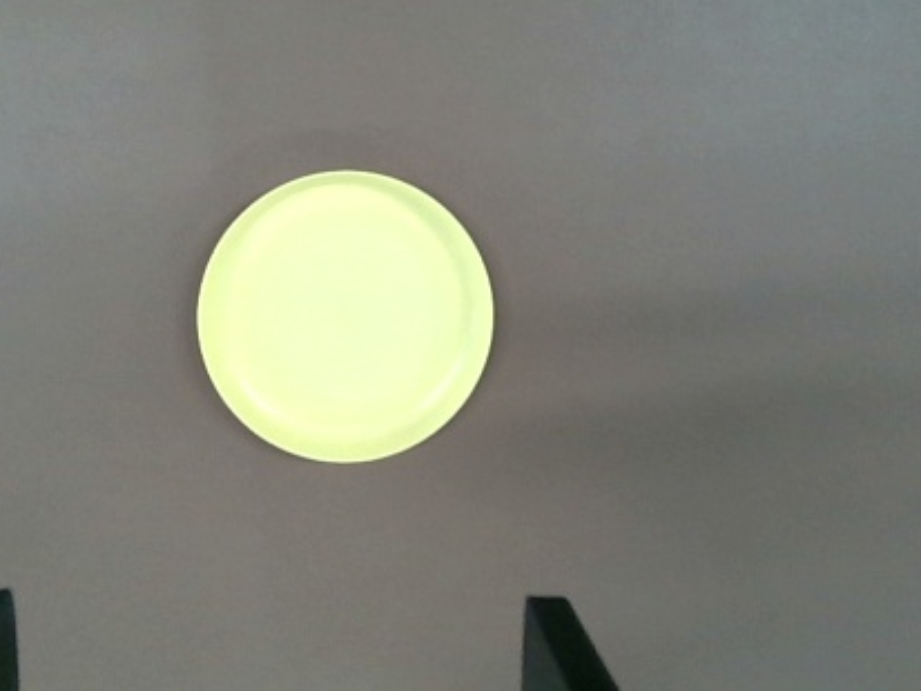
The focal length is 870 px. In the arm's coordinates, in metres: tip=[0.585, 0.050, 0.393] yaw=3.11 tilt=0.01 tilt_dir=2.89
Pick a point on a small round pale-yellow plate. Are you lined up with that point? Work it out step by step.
Small round pale-yellow plate: at (346, 313)
Spot straight below the gripper: (305, 326)
Offset right in the picture ≈ 0.027 m
Offset up in the picture ≈ 0.009 m
Picture right, in the arm's axes = (cos(yaw), sin(yaw)) = (cos(3.11), sin(3.11)) = (-1.000, 0.032)
Picture up, in the arm's axes = (-sin(yaw), cos(yaw)) = (-0.032, -1.000)
Move = offset right × picture right + offset up × picture up = 0.027 × (-1.000, 0.032) + 0.009 × (-0.032, -1.000) = (-0.027, -0.008) m
New position = tip + move = (0.585, 0.050) + (-0.027, -0.008) = (0.558, 0.042) m
Distance to move = √((-0.027)² + (-0.008)²) = 0.028 m
Lined up (within 0.02 m)? 0.028 ≥ 0.02, so no
